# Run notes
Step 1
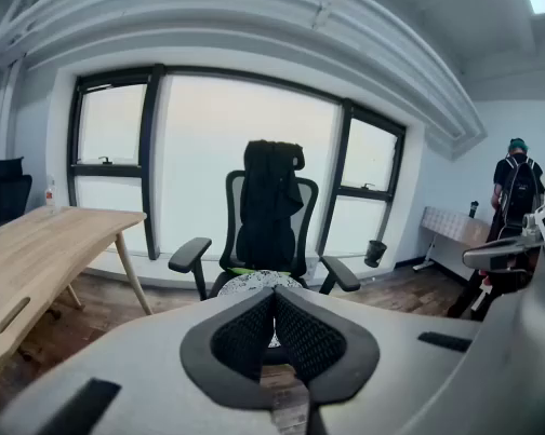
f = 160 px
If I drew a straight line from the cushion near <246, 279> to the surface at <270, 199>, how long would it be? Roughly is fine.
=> My estimate is 17 inches.
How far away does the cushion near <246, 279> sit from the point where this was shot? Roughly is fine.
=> Looks like 31 inches.
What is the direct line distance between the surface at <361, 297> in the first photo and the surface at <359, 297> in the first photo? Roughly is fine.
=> They're about 1 inch apart.
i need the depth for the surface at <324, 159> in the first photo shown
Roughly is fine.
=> About 59 inches from the camera.
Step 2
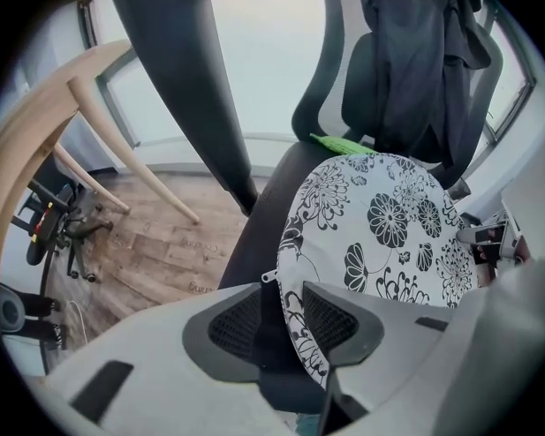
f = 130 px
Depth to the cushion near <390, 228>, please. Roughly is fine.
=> It's roughly 6 inches from the lens.
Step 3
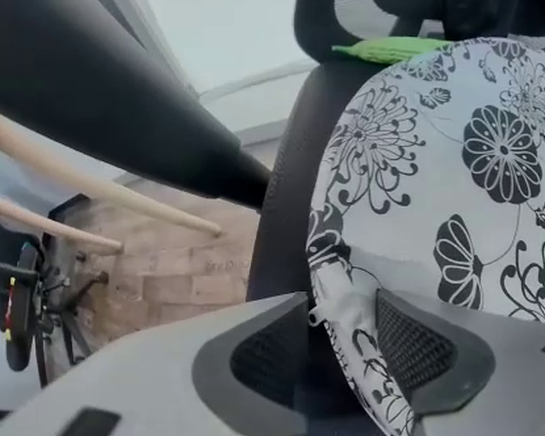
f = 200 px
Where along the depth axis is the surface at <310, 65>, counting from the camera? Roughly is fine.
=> About 28 inches from the camera.
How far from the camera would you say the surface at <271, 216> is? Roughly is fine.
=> Its depth is about 6 inches.
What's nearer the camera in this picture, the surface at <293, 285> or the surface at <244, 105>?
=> Looks like the surface at <293, 285>.
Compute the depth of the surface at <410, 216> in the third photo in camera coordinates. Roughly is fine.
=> I'd estimate 4 inches.
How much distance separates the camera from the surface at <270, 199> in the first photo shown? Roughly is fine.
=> Depth: 34 inches.
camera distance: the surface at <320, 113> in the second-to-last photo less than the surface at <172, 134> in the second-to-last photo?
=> Yes.
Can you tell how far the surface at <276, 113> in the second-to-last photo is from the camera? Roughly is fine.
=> The camera is 29 inches from the surface at <276, 113> in the second-to-last photo.
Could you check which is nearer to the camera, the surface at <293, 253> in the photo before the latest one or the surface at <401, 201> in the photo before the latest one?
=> Looks like the surface at <293, 253> in the photo before the latest one.
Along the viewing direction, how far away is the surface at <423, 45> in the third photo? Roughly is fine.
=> About 5 inches.
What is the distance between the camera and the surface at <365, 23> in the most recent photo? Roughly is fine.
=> I'd estimate 6 inches.
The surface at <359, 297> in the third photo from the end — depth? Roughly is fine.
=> I'd say 55 inches.
